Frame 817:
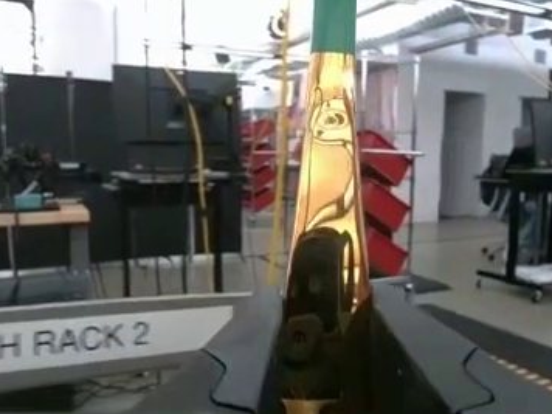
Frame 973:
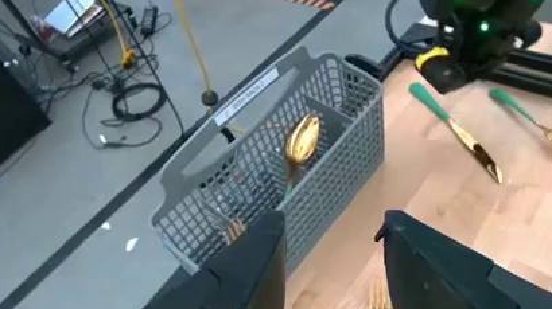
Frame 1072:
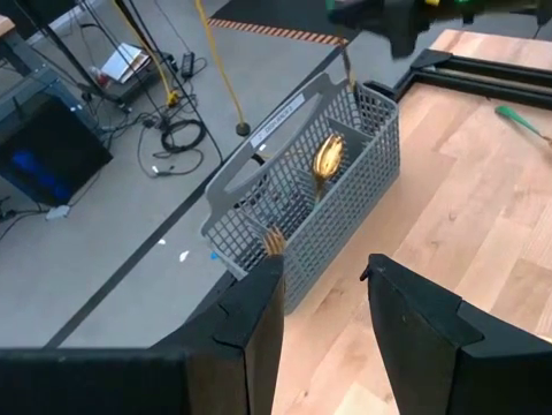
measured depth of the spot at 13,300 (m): 1.9
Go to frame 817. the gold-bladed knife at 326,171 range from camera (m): 0.1
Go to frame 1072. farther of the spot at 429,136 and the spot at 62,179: spot at 62,179
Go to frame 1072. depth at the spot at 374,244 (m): 0.5
